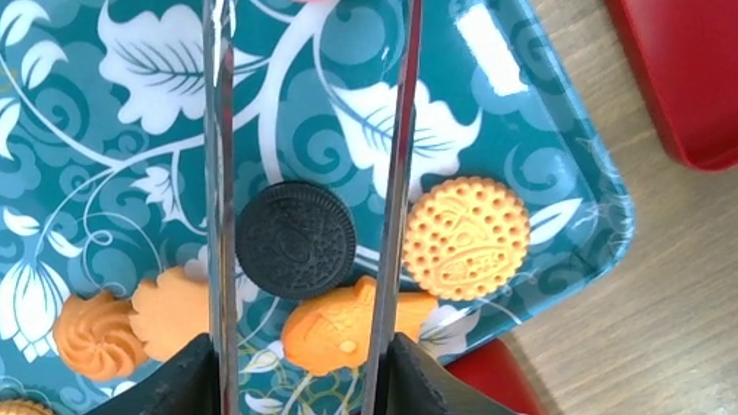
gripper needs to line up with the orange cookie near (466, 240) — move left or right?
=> right
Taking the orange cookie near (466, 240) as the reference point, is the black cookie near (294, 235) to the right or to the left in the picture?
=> left
